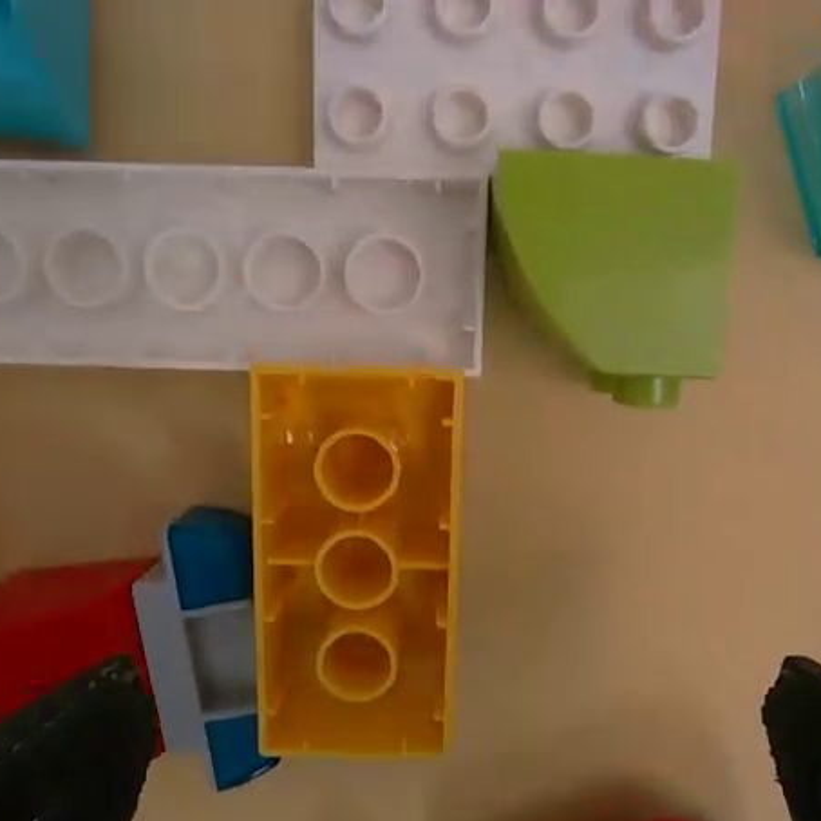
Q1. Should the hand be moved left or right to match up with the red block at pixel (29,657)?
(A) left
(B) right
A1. A

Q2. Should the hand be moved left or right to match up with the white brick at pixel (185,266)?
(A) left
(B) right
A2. A

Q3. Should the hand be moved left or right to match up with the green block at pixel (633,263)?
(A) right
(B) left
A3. A

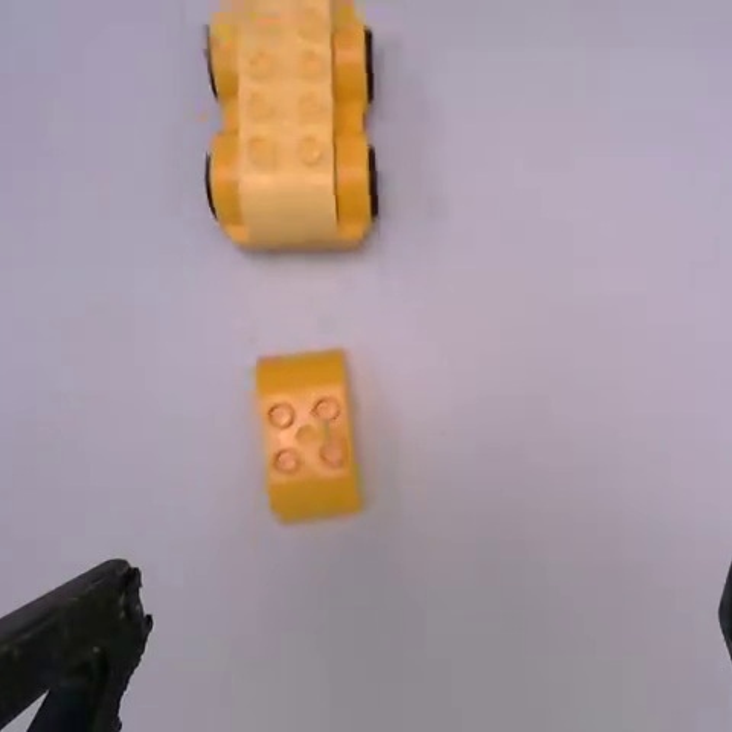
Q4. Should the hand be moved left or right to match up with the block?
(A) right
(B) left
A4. B

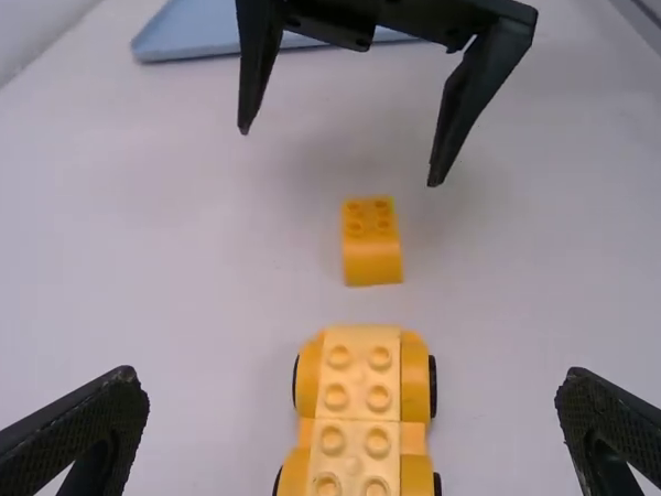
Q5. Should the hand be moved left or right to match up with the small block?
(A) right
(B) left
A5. A

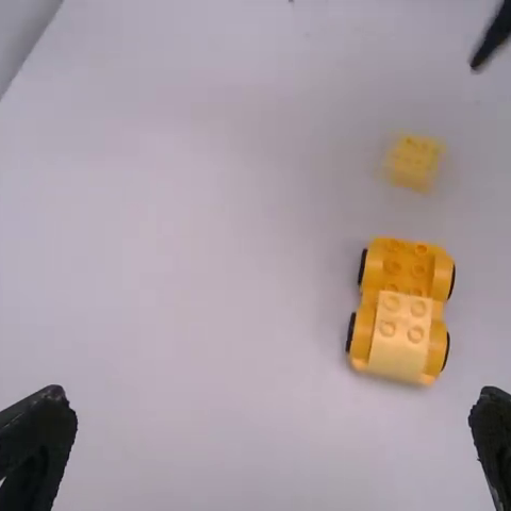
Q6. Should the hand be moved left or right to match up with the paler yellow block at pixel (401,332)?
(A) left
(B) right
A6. B

